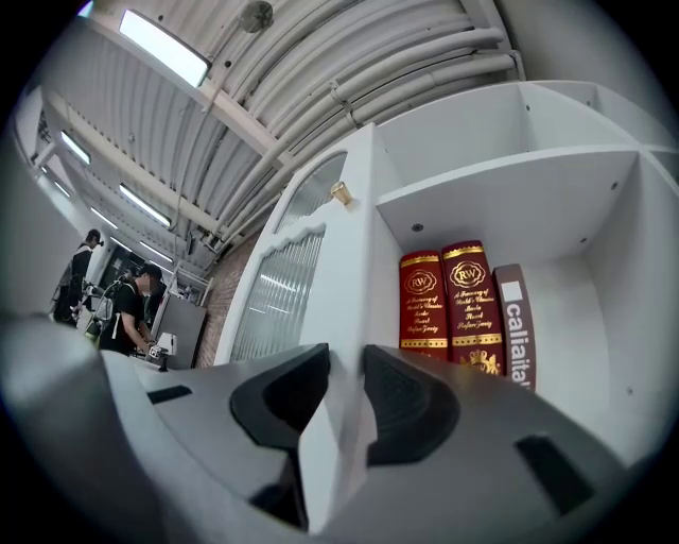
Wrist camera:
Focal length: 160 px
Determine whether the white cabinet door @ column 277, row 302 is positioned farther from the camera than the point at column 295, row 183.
No.
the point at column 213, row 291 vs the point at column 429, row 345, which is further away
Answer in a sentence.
That's the point at column 213, row 291.
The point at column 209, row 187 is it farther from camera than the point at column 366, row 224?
Yes.
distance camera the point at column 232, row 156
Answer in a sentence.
The point at column 232, row 156 sits about 1327 mm away.
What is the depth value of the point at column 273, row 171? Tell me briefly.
Approximately 1159 mm.
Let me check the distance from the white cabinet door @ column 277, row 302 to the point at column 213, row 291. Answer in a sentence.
It comes to 2644 mm.
